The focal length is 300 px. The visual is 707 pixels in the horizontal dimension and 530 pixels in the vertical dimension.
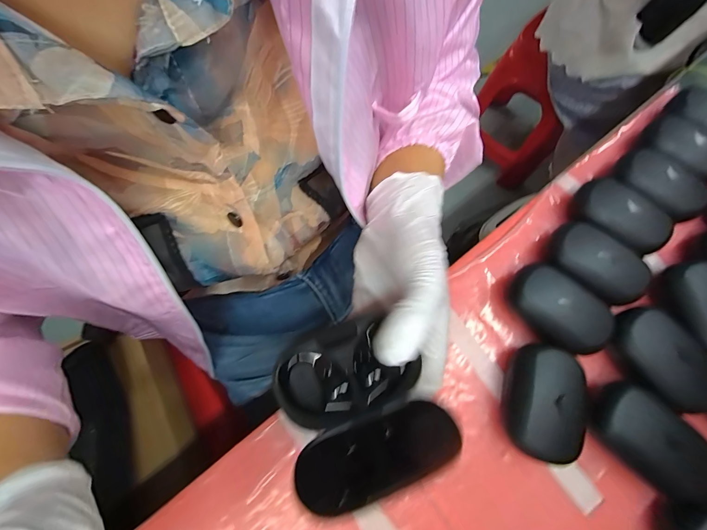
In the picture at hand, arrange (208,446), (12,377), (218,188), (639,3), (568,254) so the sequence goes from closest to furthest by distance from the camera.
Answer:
1. (218,188)
2. (12,377)
3. (568,254)
4. (208,446)
5. (639,3)

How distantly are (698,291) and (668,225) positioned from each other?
63 mm

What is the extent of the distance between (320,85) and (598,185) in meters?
0.305

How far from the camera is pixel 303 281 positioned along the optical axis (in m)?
0.328

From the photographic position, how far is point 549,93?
2.858ft

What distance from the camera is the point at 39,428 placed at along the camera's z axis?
0.203 m

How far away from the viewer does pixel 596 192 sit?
291 mm

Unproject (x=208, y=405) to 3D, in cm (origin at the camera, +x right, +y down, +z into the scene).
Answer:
(-24.1, 23.3, 49.9)

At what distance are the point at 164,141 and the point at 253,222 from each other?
6.1cm

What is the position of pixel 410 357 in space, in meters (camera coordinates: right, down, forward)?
(0.026, 0.042, 0.136)

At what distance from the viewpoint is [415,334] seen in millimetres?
140

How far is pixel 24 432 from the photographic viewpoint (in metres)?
0.196

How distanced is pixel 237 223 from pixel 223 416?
438 millimetres

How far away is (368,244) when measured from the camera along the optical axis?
0.707 ft

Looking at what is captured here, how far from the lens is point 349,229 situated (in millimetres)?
355

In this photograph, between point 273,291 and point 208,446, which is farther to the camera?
point 208,446

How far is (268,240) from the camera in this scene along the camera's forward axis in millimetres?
202

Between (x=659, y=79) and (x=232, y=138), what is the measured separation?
944 millimetres

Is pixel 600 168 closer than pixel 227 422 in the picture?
Yes

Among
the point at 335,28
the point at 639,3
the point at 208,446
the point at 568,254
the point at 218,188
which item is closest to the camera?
the point at 335,28

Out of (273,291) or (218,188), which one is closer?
(218,188)

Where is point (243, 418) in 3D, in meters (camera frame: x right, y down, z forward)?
(-0.183, 0.256, 0.503)

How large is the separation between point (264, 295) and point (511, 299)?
24.8cm
